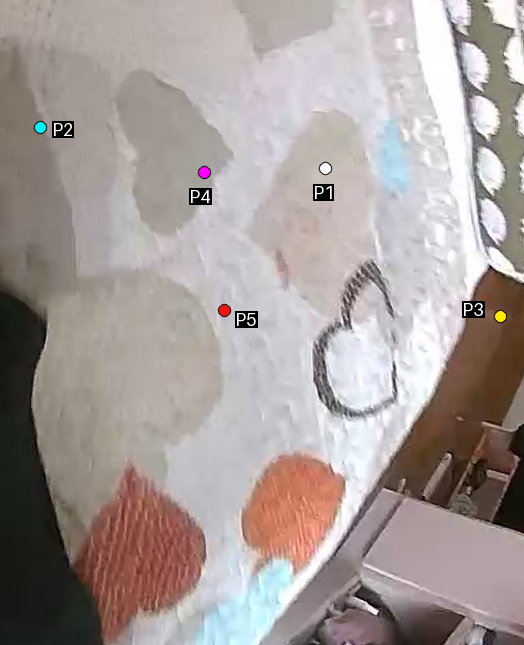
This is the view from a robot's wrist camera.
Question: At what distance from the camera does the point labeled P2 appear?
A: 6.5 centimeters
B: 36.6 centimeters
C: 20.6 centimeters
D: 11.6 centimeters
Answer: C

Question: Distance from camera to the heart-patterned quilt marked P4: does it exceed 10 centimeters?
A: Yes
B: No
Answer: A

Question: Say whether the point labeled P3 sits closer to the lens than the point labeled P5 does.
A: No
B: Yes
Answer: A

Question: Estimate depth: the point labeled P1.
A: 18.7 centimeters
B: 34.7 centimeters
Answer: B

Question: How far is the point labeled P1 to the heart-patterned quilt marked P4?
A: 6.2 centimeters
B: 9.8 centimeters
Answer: B

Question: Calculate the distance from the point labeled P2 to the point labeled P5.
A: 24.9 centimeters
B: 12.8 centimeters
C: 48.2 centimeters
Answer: B

